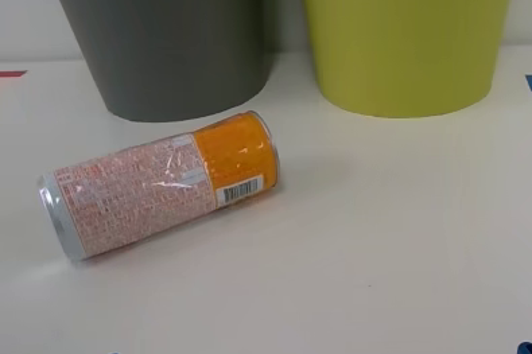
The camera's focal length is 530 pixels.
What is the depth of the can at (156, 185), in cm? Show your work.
Physical size ≈ 13.2 cm
Edges: (51, 220), (275, 148)
Apparent size = √((275 − 51)² + (220 − 148)²) = 235 px
Distance from the camera = focal length × physical size ÷ apparent size = 530 × 13.2 ÷ 235 = 29.8 cm
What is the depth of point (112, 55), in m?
0.423
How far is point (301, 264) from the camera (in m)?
0.294
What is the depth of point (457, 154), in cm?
38.0
